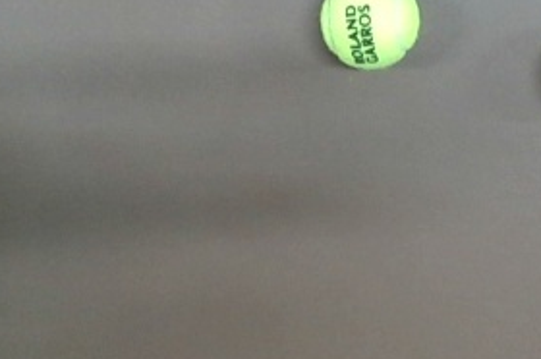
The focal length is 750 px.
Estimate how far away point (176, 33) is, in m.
0.563
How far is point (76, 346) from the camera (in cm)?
63.0
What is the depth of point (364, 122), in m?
0.575
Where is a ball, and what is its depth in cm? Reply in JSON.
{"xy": [370, 16], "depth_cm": 49.5}
